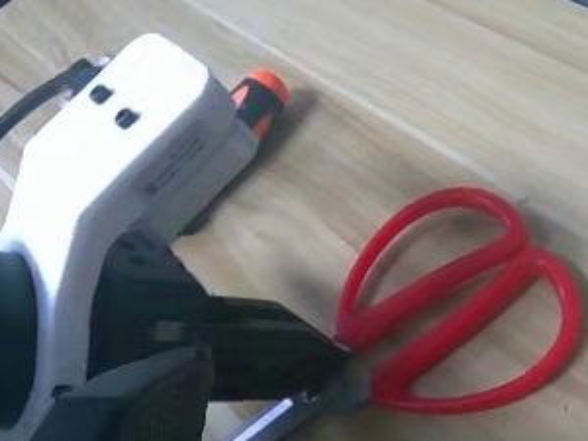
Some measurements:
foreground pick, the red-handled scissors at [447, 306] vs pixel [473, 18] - The red-handled scissors at [447, 306].
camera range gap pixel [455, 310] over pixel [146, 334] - 9 cm.
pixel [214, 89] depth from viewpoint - 20 cm.
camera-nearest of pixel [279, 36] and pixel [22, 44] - Pixel [279, 36].
